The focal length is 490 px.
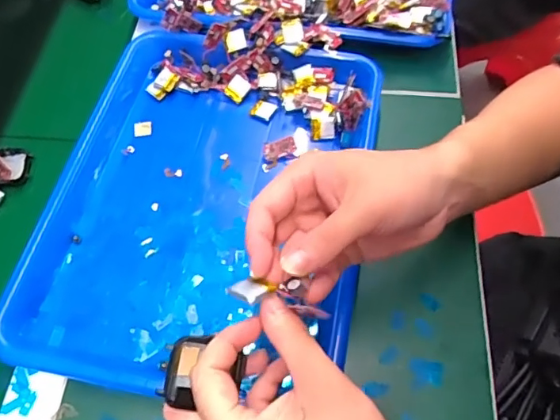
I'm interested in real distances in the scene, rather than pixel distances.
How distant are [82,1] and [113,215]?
0.299 m

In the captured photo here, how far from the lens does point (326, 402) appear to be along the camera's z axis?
0.784 feet

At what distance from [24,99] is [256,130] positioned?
32.6cm

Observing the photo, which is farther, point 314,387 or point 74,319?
point 74,319

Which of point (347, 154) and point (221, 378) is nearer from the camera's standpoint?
point (221, 378)

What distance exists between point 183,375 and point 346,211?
0.125 metres

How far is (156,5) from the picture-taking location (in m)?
0.523

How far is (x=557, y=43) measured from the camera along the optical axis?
3.314ft

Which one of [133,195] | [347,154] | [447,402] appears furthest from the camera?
[133,195]

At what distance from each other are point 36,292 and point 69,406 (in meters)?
0.093

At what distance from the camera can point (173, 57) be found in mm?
493

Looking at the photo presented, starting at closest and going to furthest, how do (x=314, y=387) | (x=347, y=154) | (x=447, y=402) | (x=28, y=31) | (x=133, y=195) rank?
(x=314, y=387), (x=347, y=154), (x=447, y=402), (x=133, y=195), (x=28, y=31)

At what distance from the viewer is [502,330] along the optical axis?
0.463 metres

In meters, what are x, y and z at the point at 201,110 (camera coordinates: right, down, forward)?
(-0.075, -0.095, 0.467)

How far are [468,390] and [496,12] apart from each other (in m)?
0.733

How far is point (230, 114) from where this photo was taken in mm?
465

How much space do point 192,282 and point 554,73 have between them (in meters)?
0.329

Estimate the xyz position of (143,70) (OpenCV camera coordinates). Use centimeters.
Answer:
(-13.7, -14.0, 49.3)

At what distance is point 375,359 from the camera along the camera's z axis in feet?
1.168

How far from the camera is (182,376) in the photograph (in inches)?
10.42

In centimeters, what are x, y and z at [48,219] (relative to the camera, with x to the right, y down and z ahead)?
(-19.3, 0.8, 40.7)

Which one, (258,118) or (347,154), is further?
(258,118)

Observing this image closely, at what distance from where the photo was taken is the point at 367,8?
1.587 feet
